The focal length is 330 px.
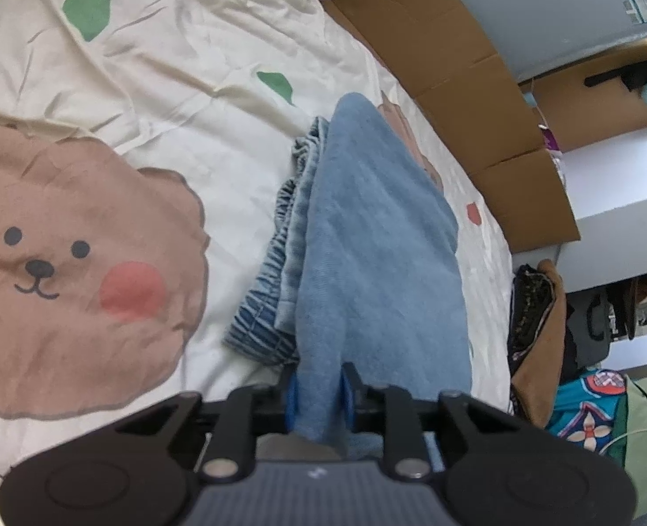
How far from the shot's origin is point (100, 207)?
0.152 meters

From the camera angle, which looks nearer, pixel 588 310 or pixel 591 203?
pixel 591 203

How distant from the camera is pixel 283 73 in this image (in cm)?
29.7

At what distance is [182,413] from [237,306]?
0.423 ft

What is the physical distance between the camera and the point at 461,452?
64 millimetres

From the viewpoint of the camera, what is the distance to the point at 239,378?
0.189 m

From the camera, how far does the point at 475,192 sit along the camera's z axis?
0.628 metres

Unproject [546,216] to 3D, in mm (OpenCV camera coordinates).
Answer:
(484, -112, 589)

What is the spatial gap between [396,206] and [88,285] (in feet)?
0.717

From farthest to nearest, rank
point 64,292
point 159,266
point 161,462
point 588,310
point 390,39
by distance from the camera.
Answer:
point 588,310 → point 390,39 → point 159,266 → point 64,292 → point 161,462

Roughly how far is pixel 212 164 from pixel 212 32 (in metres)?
0.156

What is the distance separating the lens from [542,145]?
0.520 metres

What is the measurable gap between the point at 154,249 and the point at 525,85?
81.6 centimetres

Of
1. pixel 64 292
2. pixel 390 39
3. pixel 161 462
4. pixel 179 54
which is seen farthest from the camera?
pixel 390 39

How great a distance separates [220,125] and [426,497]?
0.841ft

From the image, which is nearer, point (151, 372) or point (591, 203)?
point (151, 372)

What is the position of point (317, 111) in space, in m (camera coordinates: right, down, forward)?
(-0.006, -0.159, 0.317)

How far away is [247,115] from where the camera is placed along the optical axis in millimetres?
250

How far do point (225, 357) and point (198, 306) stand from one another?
3.6 cm

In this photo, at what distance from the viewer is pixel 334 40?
0.394 meters

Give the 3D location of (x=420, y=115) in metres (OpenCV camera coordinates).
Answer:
(0.176, -0.271, 0.535)

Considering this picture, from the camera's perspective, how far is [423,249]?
0.266 meters
